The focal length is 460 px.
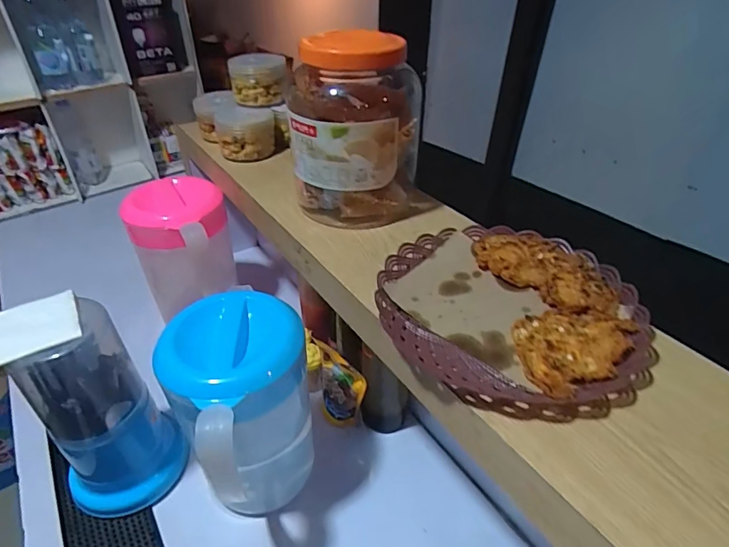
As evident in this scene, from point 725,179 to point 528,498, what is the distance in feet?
6.907

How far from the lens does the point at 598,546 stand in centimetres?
29.0

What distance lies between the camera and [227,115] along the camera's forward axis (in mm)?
729

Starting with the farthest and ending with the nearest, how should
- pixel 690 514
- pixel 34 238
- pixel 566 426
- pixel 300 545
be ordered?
pixel 34 238
pixel 300 545
pixel 566 426
pixel 690 514

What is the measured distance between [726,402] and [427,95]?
7.359 ft

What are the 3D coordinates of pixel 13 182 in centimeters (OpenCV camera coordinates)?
(-87.4, -22.8, 112.4)

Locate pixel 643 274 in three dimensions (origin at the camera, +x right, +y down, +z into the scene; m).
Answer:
(1.011, 0.002, 1.696)

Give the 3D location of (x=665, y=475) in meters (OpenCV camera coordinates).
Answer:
(0.204, 0.136, 0.316)

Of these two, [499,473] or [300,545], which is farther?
[300,545]

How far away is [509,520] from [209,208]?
0.589 m

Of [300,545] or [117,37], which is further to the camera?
[117,37]

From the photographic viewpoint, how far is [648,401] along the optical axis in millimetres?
362

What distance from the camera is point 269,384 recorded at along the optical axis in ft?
1.446

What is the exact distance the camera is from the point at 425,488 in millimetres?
610

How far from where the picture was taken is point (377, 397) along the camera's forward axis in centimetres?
63.3

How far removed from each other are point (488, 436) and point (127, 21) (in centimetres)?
120.5

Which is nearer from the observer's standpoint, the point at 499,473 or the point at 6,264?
the point at 499,473

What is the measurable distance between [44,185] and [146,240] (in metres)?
0.721

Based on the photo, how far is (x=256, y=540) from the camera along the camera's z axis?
0.562m

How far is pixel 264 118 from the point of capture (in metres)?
0.698

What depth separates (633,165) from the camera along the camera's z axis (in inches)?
75.14

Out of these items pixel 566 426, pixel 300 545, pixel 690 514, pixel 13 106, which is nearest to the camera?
pixel 690 514

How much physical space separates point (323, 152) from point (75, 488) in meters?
0.514
